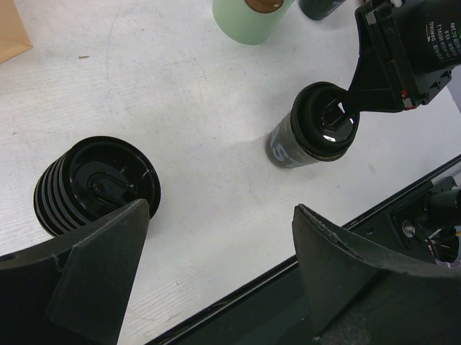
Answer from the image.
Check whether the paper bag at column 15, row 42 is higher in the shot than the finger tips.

yes

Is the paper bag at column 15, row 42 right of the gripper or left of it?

left

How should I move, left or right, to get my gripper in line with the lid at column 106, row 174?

left

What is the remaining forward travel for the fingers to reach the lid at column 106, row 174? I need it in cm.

7.8 centimetres

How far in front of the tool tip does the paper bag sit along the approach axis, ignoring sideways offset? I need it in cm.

22.6 centimetres

